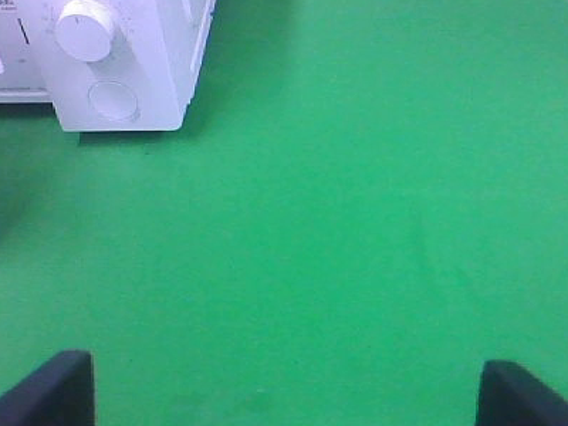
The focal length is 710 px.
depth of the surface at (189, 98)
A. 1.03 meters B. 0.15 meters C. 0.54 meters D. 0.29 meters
C
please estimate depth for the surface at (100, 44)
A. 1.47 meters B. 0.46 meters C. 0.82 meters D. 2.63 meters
B
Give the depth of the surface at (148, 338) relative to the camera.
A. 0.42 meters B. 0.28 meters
A
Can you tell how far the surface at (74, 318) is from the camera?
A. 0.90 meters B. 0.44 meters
B
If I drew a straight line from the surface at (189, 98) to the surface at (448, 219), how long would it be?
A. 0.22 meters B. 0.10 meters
A
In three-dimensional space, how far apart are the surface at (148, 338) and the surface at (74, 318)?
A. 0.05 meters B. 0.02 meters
A
